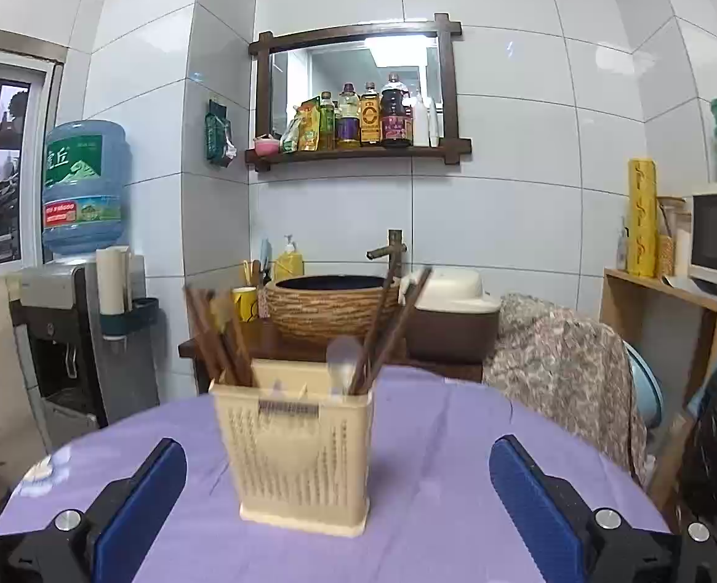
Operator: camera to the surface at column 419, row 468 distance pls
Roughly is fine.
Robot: 42 cm
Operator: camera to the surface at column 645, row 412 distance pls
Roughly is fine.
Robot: 81 cm
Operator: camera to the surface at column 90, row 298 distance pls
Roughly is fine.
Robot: 79 cm
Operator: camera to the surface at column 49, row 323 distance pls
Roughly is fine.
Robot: 78 cm
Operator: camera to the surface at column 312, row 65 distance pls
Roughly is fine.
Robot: 123 cm
